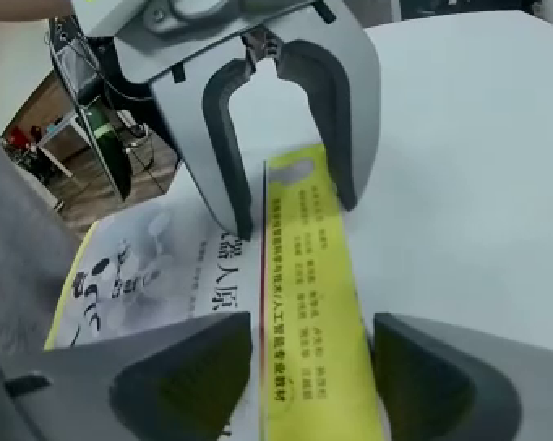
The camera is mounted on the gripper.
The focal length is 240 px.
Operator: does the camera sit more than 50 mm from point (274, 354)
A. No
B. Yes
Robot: B
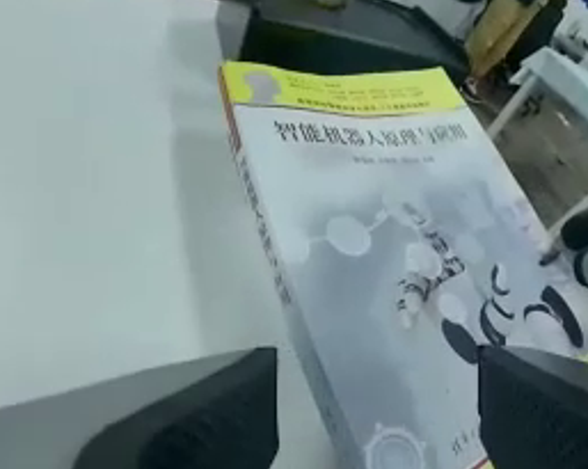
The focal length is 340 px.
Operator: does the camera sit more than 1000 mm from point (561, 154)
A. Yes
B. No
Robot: A
